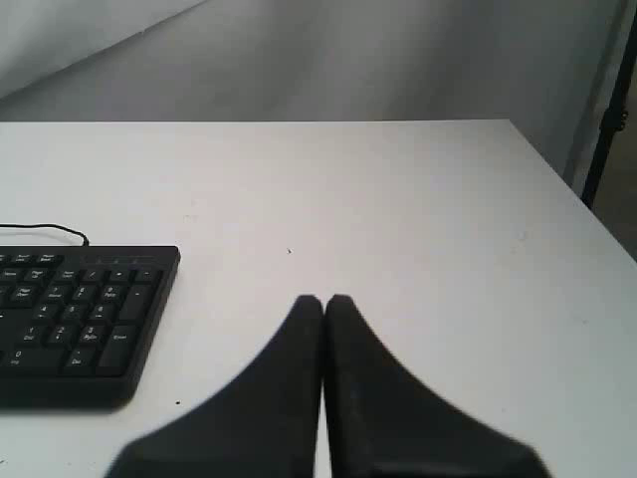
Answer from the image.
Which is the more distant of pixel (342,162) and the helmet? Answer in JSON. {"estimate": null}
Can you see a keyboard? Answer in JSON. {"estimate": true}
